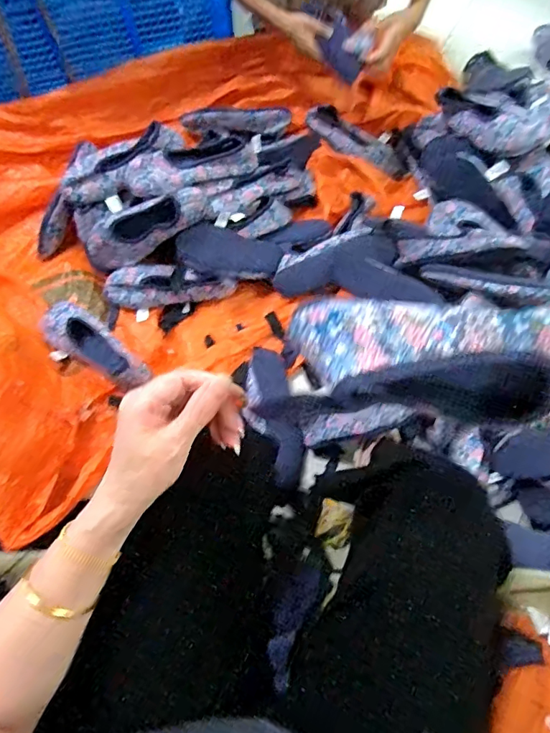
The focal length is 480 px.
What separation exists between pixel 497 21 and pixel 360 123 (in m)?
0.932

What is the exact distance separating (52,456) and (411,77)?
1191 millimetres

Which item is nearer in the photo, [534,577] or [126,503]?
[126,503]

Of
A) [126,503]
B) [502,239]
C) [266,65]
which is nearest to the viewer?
[126,503]

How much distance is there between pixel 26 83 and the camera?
1.093 m

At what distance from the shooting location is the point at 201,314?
38.75 inches

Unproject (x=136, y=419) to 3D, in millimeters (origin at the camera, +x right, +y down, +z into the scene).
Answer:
(-96, 37, 332)

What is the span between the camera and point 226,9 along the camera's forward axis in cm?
114.5

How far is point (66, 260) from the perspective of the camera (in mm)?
1014

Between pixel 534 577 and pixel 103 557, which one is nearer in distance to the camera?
pixel 103 557

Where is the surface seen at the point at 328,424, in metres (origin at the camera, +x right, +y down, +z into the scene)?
(0.093, 0.102, 0.836)

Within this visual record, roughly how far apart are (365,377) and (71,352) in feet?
2.642

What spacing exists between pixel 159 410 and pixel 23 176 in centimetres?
108.0

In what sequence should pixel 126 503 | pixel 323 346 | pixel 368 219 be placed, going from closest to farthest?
pixel 323 346 < pixel 126 503 < pixel 368 219

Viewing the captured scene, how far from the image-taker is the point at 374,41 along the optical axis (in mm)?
930

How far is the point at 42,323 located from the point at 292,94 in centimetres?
81.4

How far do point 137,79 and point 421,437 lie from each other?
43.01 inches

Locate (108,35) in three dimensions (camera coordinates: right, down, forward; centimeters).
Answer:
(-39.0, -77.8, 112.7)

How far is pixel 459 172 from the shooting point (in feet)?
3.116

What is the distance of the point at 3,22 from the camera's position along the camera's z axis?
3.221ft

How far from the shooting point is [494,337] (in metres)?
0.297

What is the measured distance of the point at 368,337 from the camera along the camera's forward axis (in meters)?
0.295

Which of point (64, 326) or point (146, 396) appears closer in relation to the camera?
point (146, 396)
